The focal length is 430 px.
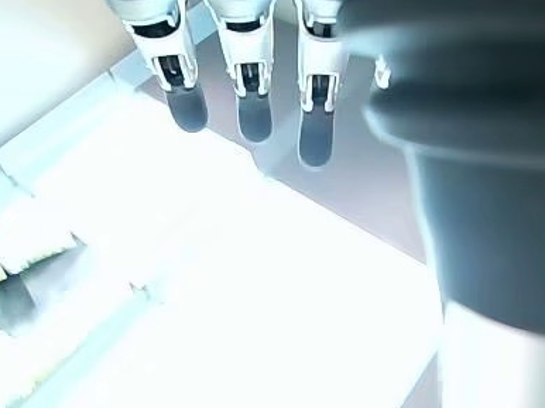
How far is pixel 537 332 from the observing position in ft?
0.219

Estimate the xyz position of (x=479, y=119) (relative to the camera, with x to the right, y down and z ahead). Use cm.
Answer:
(2.7, -1.1, 5.7)

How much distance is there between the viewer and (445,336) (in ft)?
0.261

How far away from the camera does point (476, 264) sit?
6.8 centimetres

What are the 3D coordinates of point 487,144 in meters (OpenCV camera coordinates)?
(0.028, -0.008, 0.057)

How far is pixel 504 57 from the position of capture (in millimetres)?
54

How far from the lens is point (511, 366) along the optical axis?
70mm

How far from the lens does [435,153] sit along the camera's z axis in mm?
63

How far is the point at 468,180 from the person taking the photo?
62mm

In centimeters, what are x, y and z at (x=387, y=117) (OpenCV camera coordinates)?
(1.7, -1.3, 6.5)

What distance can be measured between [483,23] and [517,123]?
0.043 feet

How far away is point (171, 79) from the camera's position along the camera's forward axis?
148 millimetres

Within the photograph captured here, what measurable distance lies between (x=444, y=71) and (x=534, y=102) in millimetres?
11

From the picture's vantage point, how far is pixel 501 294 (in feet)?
0.220

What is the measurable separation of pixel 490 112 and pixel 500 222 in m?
0.017
